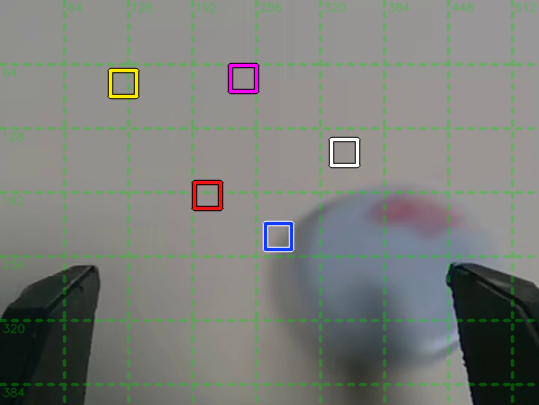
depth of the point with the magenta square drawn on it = 20.5 centimetres.
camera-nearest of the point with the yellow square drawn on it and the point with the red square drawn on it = The point with the red square drawn on it.
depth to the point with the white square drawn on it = 18.6 centimetres.
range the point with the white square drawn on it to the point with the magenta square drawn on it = 4.5 centimetres.
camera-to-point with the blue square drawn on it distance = 16.8 centimetres.
